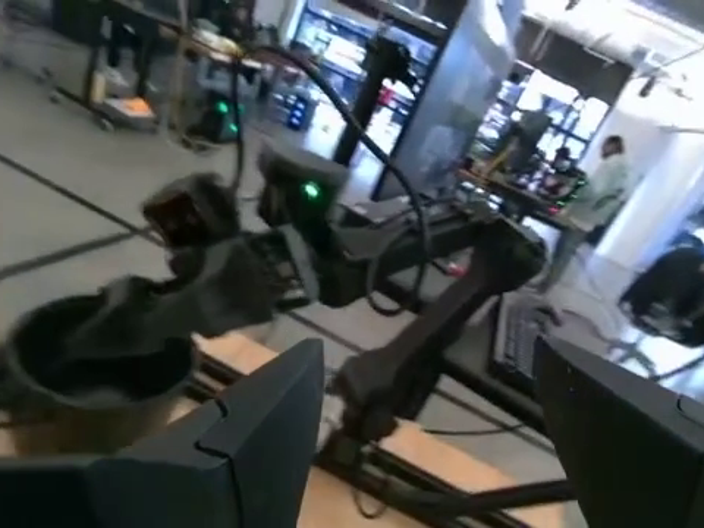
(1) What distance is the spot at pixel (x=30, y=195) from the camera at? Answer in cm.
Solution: 269.7 centimetres
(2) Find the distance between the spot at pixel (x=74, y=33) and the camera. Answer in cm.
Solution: 459.8 centimetres
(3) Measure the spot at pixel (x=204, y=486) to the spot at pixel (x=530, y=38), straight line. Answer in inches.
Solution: 223.9 inches
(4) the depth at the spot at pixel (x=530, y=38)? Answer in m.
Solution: 4.860 metres
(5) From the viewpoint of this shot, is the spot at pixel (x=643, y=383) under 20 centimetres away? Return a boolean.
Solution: True
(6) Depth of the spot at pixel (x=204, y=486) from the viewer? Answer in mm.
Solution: 53 millimetres
